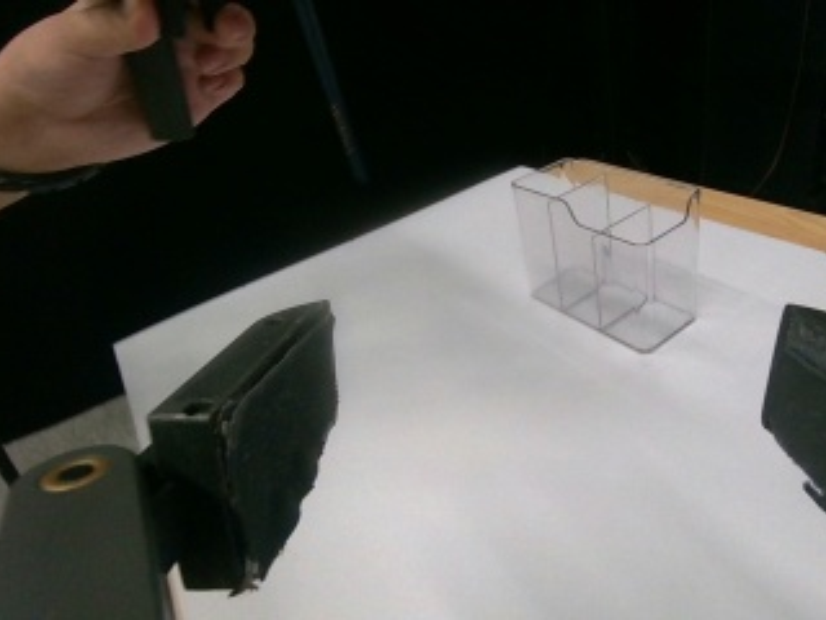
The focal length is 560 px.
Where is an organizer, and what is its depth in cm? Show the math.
Location: (576, 192)
Opposite edges: (605, 166), (605, 331)
Size in pixels = 331 - 166 = 165 px
Real size ≈ 12.4 cm
Depth = focal length * real size / size in pixels = 560 * 12.4 / 165 = 42.1 cm
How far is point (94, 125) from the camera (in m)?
0.304
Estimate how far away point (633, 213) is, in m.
0.411
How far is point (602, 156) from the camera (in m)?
1.709
